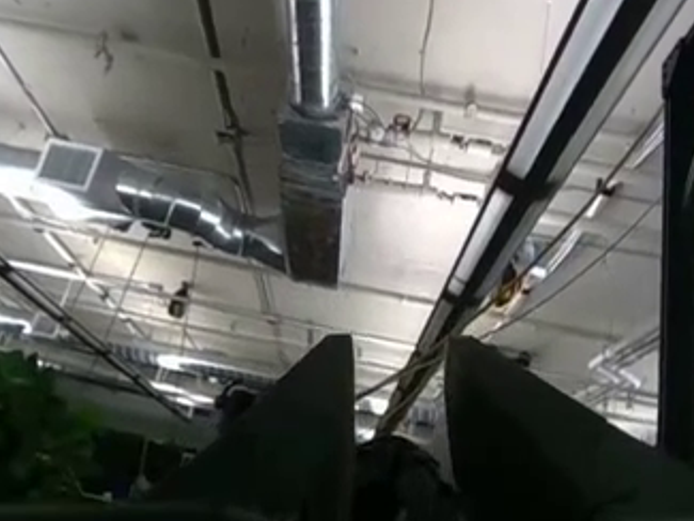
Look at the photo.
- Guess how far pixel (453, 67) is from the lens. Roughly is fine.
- About 228 cm.
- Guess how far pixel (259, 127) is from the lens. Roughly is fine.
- About 280 cm.
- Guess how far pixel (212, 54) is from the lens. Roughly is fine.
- About 241 cm.
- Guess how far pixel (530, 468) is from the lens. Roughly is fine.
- About 7 cm.
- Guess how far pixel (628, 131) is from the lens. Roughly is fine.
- About 234 cm.
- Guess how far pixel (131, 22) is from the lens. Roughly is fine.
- About 231 cm.
